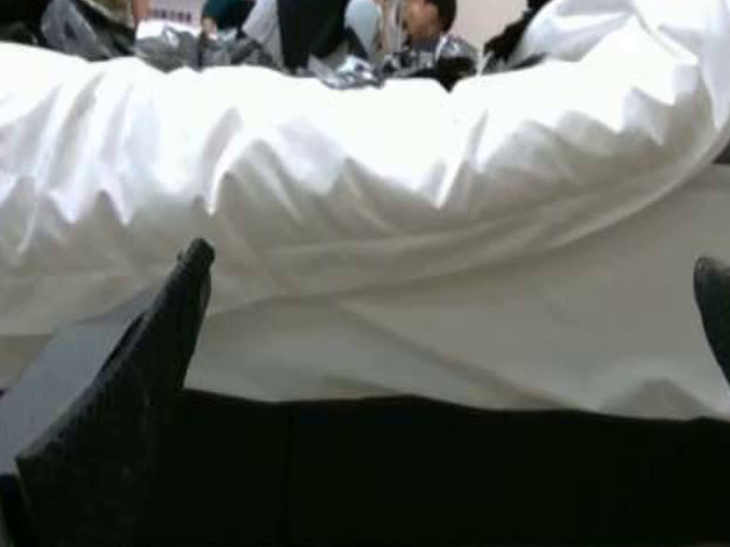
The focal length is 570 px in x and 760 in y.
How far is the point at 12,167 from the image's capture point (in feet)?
1.441

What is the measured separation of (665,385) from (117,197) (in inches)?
19.43

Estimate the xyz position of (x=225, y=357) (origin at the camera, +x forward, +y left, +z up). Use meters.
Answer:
(0.480, 0.114, -0.053)

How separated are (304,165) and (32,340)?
23.5 centimetres

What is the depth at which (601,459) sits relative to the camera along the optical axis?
545 mm

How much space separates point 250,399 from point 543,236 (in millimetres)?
275

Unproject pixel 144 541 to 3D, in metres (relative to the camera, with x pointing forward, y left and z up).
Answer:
(0.536, 0.202, -0.187)

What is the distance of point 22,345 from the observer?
46.1 centimetres

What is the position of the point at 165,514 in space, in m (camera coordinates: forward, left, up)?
(0.528, 0.180, -0.166)

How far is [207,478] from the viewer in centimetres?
52.0

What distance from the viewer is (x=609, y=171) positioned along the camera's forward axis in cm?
47.2

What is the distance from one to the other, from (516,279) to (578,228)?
2.52 inches

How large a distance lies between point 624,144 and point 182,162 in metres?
0.363

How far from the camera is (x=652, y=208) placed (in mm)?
504

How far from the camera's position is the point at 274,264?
1.496 feet

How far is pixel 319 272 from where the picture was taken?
0.466 meters

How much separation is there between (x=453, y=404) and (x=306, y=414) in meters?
0.134

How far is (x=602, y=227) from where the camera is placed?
0.486 m
